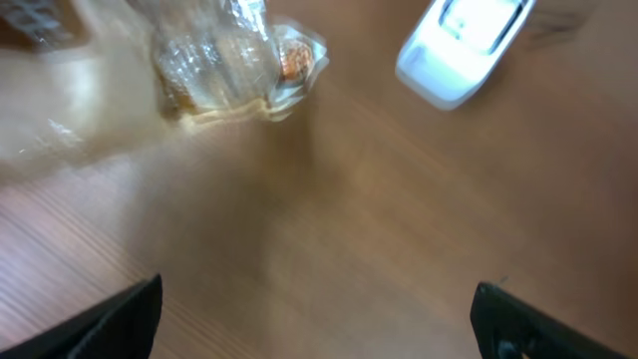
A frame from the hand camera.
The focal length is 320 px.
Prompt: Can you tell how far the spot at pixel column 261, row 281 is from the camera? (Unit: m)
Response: Roughly 0.304 m.

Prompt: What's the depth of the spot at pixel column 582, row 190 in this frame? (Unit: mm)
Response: Roughly 406 mm.

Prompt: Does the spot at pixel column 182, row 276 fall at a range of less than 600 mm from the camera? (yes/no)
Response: Yes.

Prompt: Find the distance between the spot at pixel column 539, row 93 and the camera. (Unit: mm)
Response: Roughly 424 mm.

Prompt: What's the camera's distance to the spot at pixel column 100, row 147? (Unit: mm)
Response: Roughly 298 mm.

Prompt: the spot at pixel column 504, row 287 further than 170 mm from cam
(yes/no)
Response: Yes.

